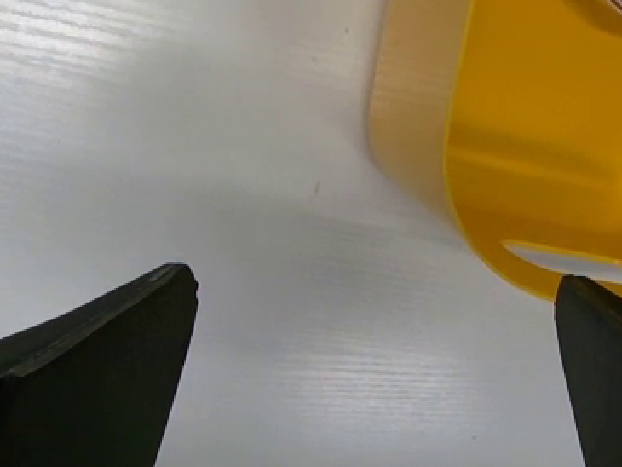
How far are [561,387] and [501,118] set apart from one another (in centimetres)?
16.3

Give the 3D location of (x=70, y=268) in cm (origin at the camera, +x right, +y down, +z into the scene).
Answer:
(-10.0, 1.4, 29.5)

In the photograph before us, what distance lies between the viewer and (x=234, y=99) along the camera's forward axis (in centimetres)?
29.5

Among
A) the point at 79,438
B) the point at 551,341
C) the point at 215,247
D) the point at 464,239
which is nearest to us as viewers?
the point at 79,438

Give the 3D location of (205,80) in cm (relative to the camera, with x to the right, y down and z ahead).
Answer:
(-4.4, -6.5, 29.1)

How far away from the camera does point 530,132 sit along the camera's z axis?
1.089 ft

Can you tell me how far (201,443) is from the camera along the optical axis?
1.075ft

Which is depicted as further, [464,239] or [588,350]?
[464,239]

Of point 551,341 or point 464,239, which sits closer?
point 464,239

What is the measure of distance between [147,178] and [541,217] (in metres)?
0.194

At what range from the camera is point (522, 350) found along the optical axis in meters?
0.362

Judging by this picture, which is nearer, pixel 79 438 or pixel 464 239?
pixel 79 438

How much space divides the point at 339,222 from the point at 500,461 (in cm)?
17.4

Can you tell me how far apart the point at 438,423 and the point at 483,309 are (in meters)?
0.067

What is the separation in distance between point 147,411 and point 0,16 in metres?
0.200

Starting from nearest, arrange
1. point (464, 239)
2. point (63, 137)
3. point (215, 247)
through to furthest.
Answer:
point (464, 239) → point (63, 137) → point (215, 247)

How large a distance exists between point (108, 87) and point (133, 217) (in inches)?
2.15

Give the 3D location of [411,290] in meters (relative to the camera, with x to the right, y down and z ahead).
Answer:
(0.051, 0.029, 0.337)

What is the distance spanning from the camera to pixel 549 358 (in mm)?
368

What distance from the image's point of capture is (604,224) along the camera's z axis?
1.148 ft

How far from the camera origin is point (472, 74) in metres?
0.316

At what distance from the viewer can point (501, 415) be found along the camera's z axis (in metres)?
0.368

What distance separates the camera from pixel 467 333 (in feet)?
1.151
